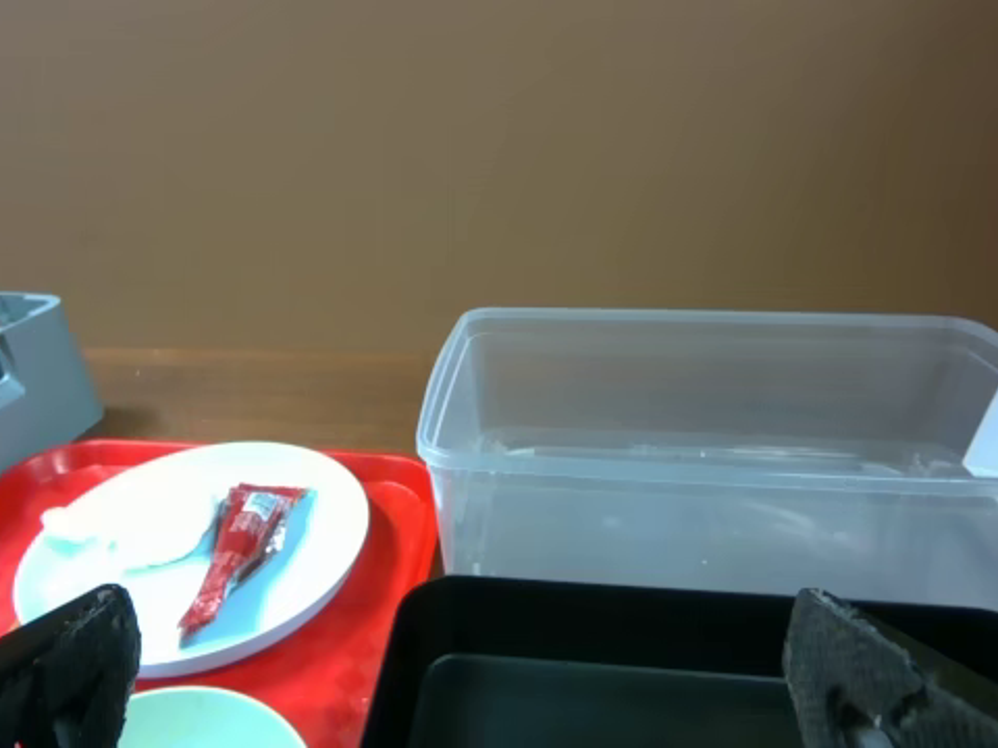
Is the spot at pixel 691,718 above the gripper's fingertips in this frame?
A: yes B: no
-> B
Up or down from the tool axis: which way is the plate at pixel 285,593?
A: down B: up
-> A
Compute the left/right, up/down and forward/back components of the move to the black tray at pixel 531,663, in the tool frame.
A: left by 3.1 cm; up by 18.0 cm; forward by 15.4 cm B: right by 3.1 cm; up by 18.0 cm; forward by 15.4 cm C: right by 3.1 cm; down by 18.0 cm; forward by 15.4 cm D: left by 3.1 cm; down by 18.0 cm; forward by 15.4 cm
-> C
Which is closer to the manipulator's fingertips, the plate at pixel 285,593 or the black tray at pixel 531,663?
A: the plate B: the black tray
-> B
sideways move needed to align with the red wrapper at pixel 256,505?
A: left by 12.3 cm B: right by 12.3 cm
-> A
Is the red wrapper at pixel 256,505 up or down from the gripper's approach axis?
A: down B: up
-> A
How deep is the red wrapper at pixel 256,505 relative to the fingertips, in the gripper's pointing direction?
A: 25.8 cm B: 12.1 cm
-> A
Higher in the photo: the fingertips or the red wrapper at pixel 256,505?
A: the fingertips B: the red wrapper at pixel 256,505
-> B
